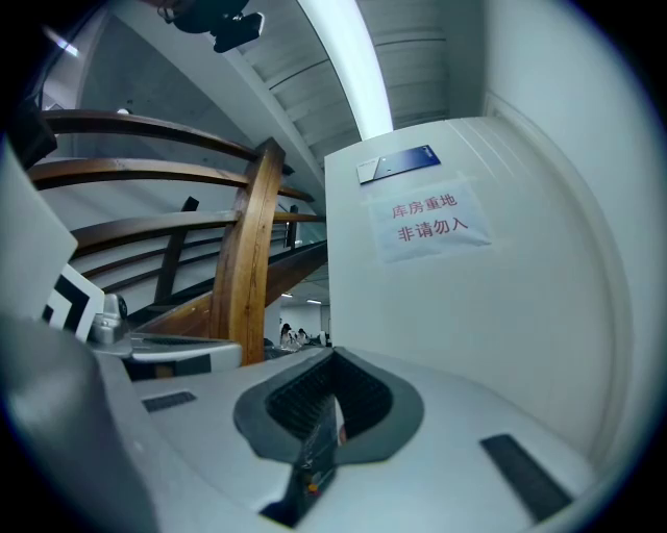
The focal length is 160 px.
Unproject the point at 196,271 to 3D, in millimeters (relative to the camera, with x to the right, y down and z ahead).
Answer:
(-1525, 24, 1416)

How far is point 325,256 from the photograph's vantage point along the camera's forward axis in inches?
61.69

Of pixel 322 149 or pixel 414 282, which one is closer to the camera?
pixel 414 282

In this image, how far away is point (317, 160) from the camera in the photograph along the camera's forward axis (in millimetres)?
1152

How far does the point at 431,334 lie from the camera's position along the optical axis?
0.295 m

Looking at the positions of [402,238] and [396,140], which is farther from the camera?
[396,140]

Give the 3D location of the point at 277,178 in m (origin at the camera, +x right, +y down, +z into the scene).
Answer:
(-0.308, -0.492, 0.760)

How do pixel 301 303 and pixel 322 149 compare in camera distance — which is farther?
pixel 301 303

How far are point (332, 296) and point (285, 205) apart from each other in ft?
11.181

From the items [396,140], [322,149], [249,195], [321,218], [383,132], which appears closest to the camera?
[396,140]

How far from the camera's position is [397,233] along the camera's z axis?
39.2cm

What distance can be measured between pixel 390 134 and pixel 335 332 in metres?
0.750

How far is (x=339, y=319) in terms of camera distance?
400 millimetres

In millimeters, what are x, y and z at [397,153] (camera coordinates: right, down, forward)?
(222, -408, 461)

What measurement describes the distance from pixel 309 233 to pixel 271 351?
343.5 cm

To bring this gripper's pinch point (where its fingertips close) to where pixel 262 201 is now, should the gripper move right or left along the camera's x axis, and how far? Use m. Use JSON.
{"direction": "left", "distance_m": 0.316}

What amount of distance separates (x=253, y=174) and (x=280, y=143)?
375 mm

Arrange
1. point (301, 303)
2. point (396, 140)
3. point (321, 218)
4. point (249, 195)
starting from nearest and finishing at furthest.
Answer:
1. point (396, 140)
2. point (249, 195)
3. point (321, 218)
4. point (301, 303)

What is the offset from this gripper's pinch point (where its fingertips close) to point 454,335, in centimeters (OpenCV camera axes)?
(26.4, 9.0, 16.7)

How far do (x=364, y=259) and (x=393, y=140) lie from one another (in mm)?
503

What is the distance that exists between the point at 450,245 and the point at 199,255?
2128 millimetres

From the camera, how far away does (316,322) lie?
3.882 meters

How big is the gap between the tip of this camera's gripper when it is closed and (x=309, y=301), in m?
3.790

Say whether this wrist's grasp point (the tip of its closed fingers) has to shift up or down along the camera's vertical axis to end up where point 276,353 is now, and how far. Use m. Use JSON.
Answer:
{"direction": "down", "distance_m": 0.544}

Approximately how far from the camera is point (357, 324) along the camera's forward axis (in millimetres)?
375

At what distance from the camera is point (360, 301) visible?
389 mm

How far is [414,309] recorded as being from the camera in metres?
0.328
